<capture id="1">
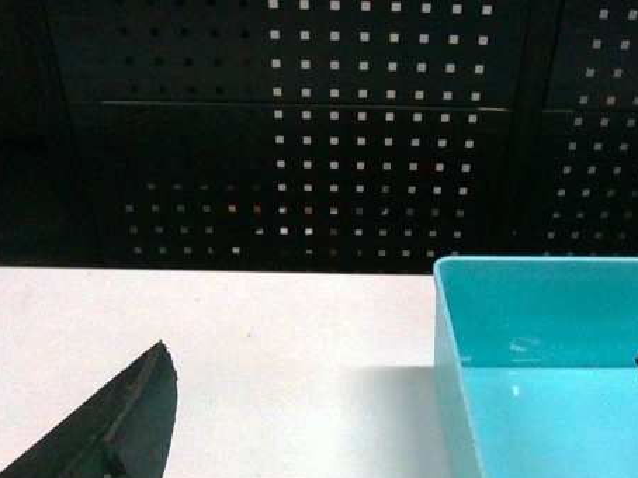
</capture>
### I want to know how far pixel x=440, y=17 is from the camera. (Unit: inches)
25.9

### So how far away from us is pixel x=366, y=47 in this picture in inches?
26.9

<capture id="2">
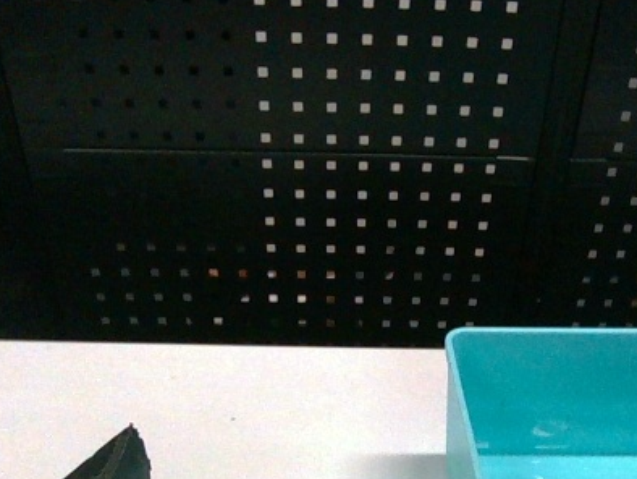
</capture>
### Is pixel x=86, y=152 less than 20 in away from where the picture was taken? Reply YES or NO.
NO

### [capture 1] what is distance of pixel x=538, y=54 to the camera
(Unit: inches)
26.6

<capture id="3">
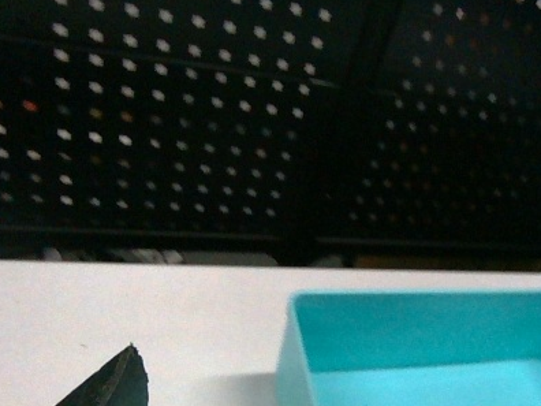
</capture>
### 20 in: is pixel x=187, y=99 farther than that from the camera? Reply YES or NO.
YES

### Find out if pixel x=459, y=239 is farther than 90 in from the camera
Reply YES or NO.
NO

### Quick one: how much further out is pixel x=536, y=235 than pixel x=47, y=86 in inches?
12.1

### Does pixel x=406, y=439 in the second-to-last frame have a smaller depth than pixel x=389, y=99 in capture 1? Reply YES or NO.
YES

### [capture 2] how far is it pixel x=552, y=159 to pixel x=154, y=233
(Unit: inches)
18.2

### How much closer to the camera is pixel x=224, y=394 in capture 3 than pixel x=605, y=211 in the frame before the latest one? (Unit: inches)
11.3

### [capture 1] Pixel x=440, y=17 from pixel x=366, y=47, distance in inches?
3.7

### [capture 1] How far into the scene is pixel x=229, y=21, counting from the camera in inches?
26.8

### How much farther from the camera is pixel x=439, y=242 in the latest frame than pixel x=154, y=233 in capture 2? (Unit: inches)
6.4

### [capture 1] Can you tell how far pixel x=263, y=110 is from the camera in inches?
28.9

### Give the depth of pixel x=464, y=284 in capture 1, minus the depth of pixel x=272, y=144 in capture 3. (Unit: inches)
-15.2

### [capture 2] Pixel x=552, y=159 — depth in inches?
28.6

